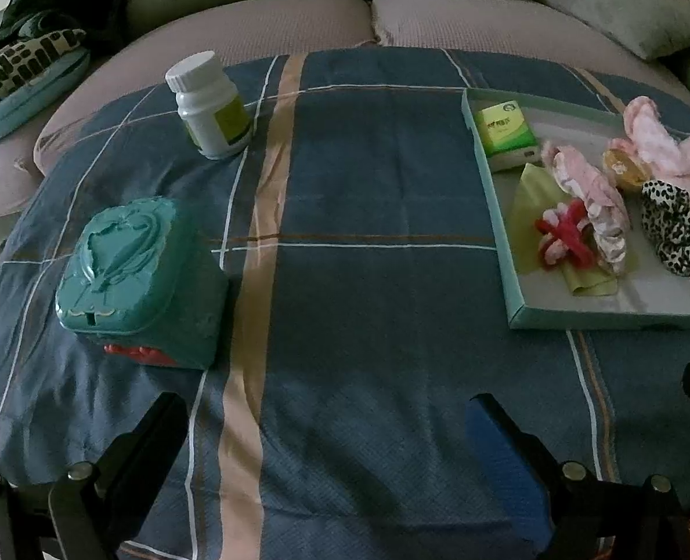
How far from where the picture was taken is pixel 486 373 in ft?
0.608

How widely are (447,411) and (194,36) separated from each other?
800 millimetres

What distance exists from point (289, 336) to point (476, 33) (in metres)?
0.591

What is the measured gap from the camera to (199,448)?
17.3 cm

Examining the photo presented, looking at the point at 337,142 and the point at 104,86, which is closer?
the point at 337,142

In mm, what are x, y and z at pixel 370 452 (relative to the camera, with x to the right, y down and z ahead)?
(14, 87, 166)

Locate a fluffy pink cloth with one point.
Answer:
[668,146]

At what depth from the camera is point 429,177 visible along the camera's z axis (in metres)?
0.269

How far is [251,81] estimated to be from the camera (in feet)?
1.293

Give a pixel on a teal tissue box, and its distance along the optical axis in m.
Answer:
[140, 277], 0.147 m

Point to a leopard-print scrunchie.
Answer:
(680, 230)

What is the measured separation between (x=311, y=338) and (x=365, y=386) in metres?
0.043

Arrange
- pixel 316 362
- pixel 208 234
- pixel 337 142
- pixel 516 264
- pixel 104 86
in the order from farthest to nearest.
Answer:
pixel 104 86 > pixel 337 142 > pixel 208 234 > pixel 516 264 > pixel 316 362

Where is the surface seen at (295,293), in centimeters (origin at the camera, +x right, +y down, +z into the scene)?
(-3.2, 0.9, 22.4)

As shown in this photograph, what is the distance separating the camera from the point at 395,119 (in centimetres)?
31.2

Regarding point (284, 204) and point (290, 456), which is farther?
point (284, 204)

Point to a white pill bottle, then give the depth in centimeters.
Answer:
(212, 102), 26.9 centimeters

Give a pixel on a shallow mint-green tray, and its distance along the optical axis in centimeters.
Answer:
[627,317], 17.3 centimeters

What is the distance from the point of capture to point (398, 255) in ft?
0.764

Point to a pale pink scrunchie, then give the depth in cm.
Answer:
(589,189), 18.1 cm

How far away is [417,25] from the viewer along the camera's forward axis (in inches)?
19.95

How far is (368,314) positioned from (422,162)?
0.144 meters

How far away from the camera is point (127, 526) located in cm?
5.8
